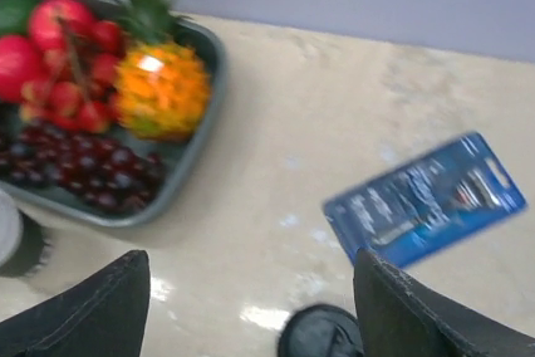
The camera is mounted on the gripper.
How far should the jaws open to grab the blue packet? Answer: Just about 9.8 cm.
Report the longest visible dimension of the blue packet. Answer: About 19.7 cm, I think.
